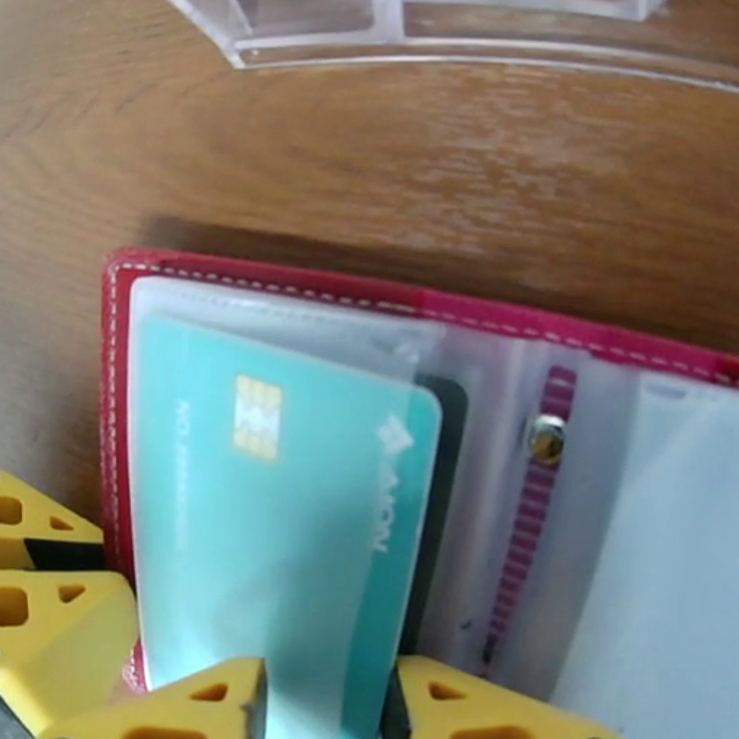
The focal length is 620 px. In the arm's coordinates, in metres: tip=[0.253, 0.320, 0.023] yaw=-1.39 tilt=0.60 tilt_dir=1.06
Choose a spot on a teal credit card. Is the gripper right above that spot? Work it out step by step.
Teal credit card: pixel (269, 514)
Spot straight below the gripper: (364, 661)
Gap right in the image: about -0.015 m
Gap up in the image: about 0.024 m
Image right, in the arm's axes = (cos(yaw), sin(yaw)) = (cos(-1.39), sin(-1.39)) = (0.180, -0.984)
Image up, in the arm's axes = (-sin(yaw), cos(yaw)) = (0.984, 0.180)
Move = gap right * image right + gap up * image up = -0.015 * (0.180, -0.984) + 0.024 * (0.984, 0.180) = (0.021, 0.019) m
New position = tip + move = (0.253, 0.320) + (0.021, 0.019) = (0.274, 0.339) m
Length of the move = sqrt(0.021^2 + 0.019^2) = 0.028 m
Lined up (within 0.02 m)? 0.028 >= 0.02, so no
